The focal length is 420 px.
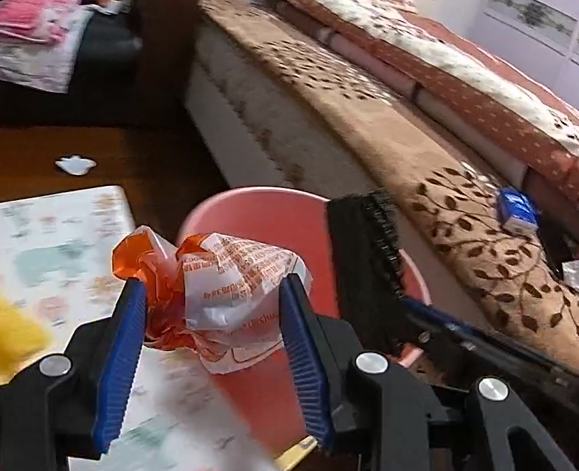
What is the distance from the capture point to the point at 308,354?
89 millimetres

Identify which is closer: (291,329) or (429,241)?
(291,329)

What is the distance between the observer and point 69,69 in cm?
107.4

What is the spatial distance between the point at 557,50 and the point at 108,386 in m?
3.095

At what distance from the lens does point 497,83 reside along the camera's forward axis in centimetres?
71.4

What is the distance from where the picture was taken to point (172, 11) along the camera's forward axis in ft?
3.791

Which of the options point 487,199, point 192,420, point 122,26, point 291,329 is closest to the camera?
point 291,329

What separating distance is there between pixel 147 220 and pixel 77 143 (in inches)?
16.44

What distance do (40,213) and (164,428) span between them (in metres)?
0.213

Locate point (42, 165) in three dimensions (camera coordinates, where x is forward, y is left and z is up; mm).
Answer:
(1079, 738, 199)

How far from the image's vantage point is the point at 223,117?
1.154m

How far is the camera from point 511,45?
8.208ft

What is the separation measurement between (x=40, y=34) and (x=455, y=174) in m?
1.149

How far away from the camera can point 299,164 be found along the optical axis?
851 mm

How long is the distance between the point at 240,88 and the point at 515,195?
29.61 inches

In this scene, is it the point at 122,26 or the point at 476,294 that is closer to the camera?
the point at 476,294

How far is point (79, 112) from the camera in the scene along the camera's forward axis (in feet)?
4.019

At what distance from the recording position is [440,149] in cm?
71.6

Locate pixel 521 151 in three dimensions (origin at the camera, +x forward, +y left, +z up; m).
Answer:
(0.647, -0.419, 0.131)

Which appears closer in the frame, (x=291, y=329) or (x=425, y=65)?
(x=291, y=329)

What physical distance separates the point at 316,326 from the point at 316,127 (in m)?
0.736

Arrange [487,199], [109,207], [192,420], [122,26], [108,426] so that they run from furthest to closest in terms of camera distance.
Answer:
[122,26] > [487,199] > [109,207] > [192,420] > [108,426]

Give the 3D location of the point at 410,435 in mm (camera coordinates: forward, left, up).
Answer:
(63, -21, -34)
